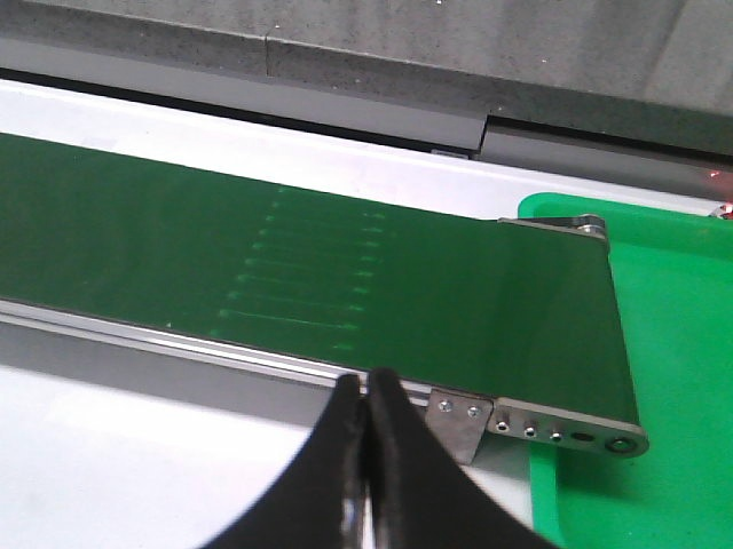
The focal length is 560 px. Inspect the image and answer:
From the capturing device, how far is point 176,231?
1.203ft

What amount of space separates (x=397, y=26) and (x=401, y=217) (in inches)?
10.38

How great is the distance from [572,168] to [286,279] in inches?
14.00

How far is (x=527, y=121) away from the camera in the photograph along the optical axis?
1.793ft

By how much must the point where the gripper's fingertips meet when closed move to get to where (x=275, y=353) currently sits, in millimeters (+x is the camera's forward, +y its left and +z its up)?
(190, 50, -19)

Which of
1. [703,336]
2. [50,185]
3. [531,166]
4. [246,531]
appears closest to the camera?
[246,531]

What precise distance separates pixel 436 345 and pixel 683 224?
0.948 feet

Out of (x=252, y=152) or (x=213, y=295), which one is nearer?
(x=213, y=295)

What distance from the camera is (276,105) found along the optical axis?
57.9cm

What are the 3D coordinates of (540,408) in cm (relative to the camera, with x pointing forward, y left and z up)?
(29.2, -9.1, -7.6)

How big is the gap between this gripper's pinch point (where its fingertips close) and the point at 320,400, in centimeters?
25.7

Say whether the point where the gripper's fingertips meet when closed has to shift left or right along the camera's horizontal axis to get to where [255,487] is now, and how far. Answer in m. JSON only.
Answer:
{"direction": "left", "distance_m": 0.063}

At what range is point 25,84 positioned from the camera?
60.8 cm

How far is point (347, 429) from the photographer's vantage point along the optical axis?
0.088 meters

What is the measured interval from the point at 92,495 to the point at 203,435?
0.064 metres

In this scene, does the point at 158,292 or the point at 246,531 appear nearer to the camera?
the point at 246,531

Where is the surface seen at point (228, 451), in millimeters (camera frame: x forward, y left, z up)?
(334, 79, -112)

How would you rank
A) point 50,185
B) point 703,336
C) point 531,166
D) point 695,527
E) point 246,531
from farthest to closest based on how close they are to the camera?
point 531,166, point 703,336, point 50,185, point 695,527, point 246,531

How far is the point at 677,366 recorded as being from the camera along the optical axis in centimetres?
40.4

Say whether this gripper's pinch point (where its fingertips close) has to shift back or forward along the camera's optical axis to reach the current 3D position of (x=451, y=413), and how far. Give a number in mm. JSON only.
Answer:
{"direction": "forward", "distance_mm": 190}

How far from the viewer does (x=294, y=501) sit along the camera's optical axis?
0.070 metres

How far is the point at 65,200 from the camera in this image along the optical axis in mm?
379

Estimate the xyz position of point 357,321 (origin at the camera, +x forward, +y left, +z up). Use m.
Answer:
(0.326, 0.003, -0.035)

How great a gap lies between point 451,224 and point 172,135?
320 millimetres

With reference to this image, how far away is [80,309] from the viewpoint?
31.5 cm

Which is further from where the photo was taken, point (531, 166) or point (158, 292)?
point (531, 166)

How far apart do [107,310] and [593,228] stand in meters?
0.322
